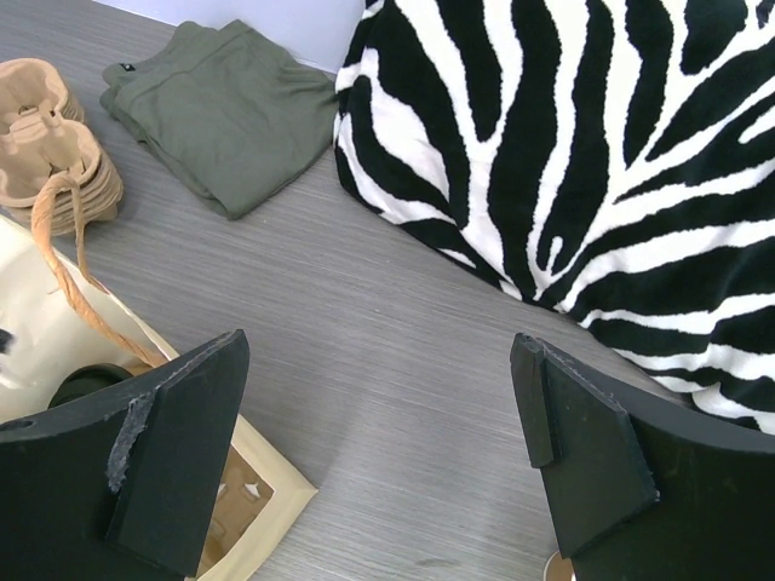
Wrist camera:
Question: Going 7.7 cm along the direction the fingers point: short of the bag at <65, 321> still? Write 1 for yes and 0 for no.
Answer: 1

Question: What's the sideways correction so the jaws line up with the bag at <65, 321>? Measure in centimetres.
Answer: 22.7 left

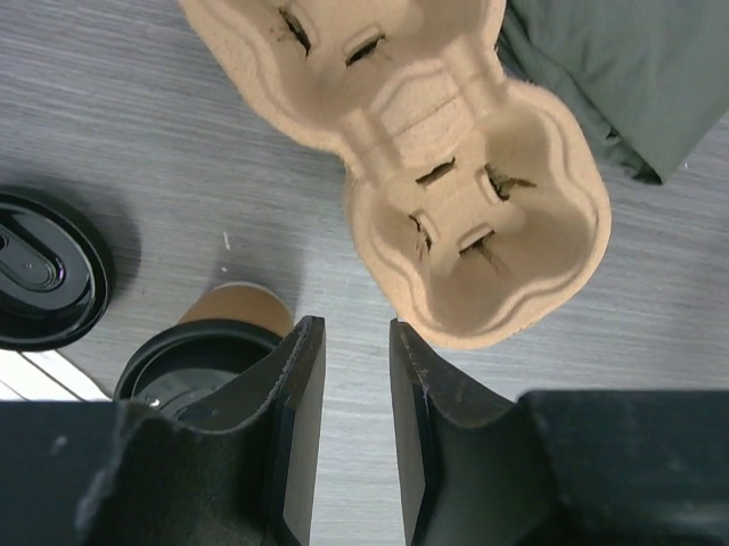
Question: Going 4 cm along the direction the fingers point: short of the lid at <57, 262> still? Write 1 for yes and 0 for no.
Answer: 1

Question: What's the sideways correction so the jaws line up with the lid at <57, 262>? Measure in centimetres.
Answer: 16.4 left

